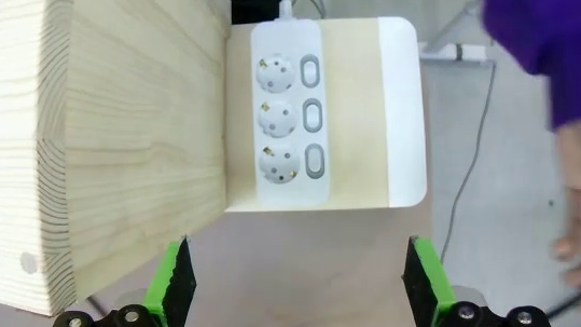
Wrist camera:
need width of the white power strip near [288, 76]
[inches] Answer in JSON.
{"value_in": 2.6}
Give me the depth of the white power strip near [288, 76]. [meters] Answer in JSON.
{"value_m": 0.360}
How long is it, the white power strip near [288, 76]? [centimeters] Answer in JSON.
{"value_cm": 17.7}
